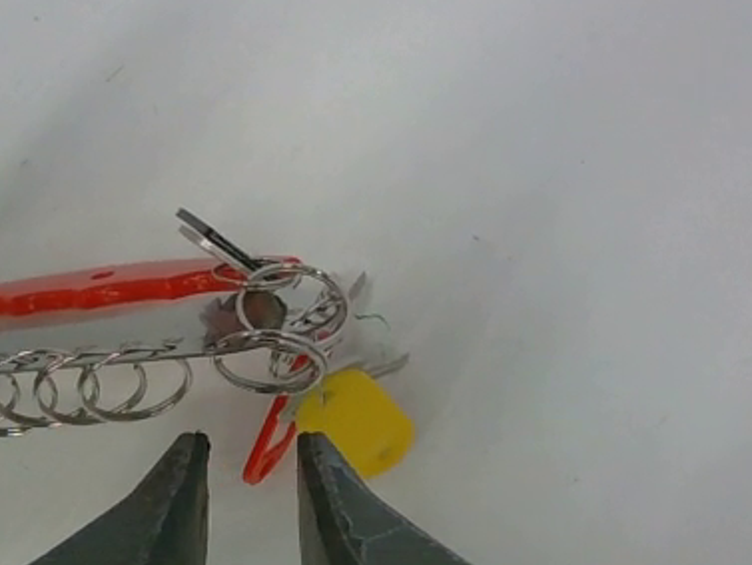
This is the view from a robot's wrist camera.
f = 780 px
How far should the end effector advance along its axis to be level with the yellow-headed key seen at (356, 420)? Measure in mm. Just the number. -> 29
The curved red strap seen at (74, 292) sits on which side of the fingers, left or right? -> left
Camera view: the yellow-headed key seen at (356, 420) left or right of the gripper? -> right
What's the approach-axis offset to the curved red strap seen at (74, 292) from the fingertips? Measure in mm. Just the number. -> 69
